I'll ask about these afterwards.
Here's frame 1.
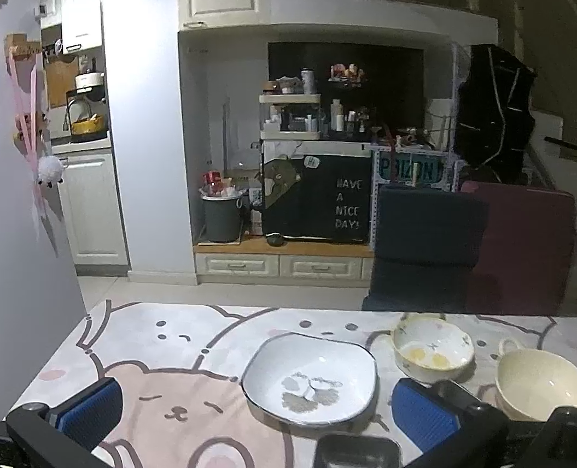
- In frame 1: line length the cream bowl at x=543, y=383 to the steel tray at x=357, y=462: 0.38 meters
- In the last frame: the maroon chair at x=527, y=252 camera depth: 2.01 meters
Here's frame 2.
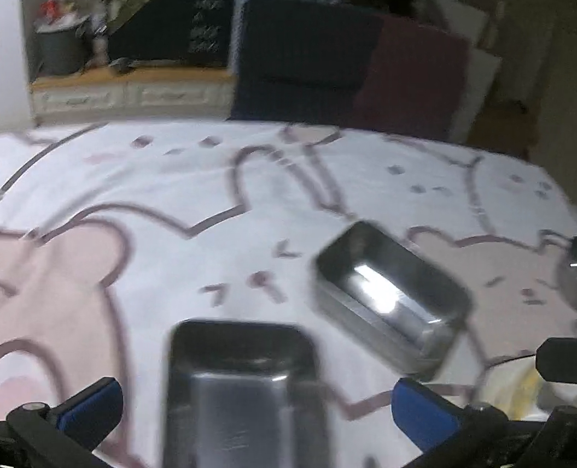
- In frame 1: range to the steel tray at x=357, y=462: 0.44 meters
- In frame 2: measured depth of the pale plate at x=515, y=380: 0.27 meters
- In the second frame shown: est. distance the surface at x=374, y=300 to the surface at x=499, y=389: 0.15 meters
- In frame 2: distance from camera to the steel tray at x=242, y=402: 0.28 meters
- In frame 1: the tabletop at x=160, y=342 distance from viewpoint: 0.70 meters
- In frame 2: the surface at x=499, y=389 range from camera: 0.28 meters
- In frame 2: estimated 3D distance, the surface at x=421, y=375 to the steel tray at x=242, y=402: 0.15 meters
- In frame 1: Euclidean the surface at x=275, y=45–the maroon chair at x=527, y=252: 1.89 meters
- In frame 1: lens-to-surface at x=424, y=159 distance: 2.13 meters
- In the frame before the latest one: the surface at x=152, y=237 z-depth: 2.38 meters
